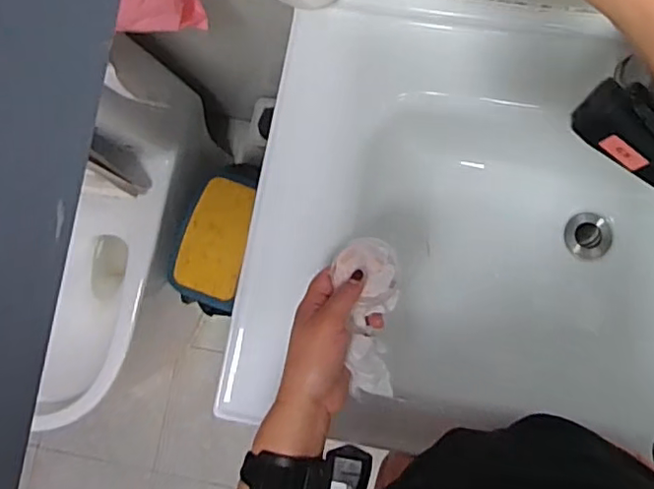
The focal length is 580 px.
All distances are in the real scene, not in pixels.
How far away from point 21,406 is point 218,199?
100.9cm

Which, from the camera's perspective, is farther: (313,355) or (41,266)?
(313,355)

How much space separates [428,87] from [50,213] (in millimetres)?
579

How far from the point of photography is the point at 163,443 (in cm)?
161.6

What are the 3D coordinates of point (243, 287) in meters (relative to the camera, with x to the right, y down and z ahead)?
(-0.089, 0.045, 0.669)

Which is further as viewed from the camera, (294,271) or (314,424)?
(294,271)

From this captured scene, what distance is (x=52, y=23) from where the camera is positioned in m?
0.176

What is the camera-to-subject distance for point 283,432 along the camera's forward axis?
1.610 ft

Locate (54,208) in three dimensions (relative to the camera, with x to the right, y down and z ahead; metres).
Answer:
(-0.085, -0.012, 0.194)

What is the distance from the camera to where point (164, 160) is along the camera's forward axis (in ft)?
3.795

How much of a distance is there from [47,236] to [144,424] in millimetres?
1539

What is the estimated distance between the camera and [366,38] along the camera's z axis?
2.224ft

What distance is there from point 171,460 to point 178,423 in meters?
0.094

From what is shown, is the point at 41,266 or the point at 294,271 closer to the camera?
the point at 41,266

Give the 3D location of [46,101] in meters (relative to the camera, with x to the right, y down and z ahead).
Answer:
(-0.083, -0.044, 0.181)

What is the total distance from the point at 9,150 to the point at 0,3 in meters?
0.040

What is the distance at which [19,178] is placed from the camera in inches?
6.95

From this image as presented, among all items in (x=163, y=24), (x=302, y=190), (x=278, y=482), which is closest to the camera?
(x=278, y=482)

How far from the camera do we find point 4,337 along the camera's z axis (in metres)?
0.184

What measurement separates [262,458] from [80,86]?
37.0 cm

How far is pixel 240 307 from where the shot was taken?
0.669m

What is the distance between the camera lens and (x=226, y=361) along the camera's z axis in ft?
2.173

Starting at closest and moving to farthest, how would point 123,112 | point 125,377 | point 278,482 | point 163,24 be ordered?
point 278,482
point 163,24
point 123,112
point 125,377
